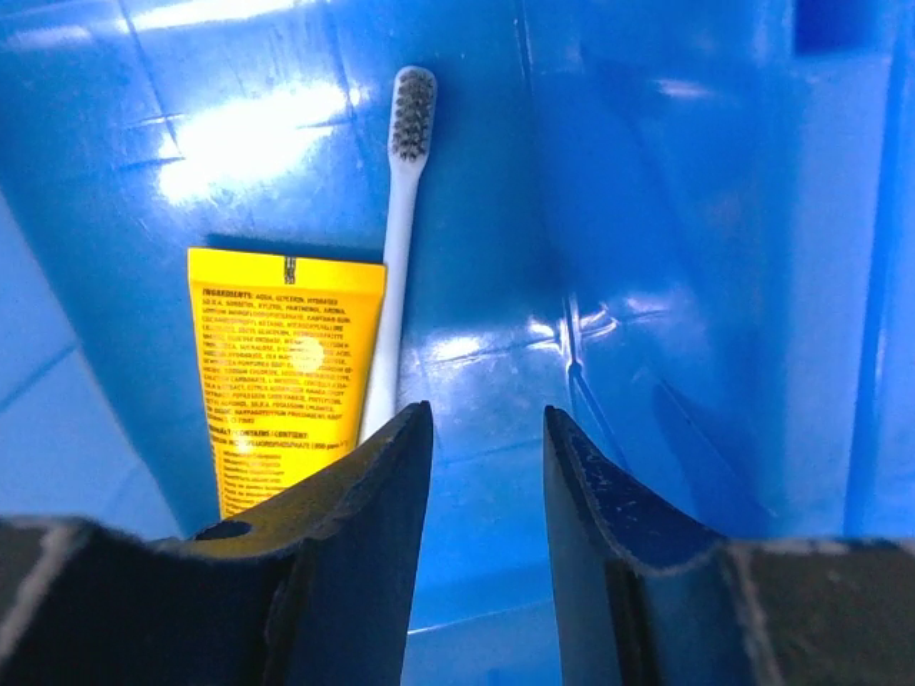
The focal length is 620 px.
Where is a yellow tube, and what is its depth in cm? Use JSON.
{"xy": [283, 307], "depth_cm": 16.2}
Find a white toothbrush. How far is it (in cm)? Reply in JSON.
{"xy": [413, 93], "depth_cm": 14.6}
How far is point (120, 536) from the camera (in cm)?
3.7
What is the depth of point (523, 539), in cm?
21.2
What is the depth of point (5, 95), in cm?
13.7
